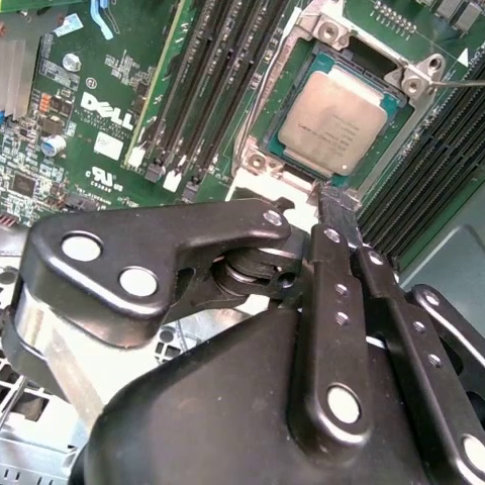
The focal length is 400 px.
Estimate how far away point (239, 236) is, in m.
0.101
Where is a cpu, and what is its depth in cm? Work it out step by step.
Position in the image: (332, 123)
Edges: (306, 163), (360, 77)
Size in the image = √((360 - 306)² + (163 - 77)²) = 102 px
Real size ≈ 4.8 cm
Depth = focal length × real size / size in the image = 400 × 4.8 / 102 = 18.8 cm
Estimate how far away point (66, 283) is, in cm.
6.4
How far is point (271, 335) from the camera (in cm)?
7.9
